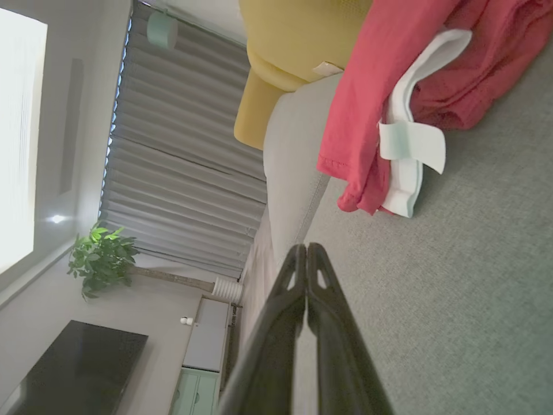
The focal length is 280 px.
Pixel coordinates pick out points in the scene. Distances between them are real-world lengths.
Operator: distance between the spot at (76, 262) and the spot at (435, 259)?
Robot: 12.9 feet or so.
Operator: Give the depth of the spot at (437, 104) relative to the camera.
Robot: About 0.5 feet from the camera.
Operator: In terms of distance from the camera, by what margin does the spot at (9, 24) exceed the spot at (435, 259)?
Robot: That's about 7.3 feet.
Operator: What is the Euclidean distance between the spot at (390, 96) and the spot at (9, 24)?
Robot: About 11.2 feet apart.
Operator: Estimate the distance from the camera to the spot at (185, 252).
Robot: Roughly 14.1 feet from the viewpoint.
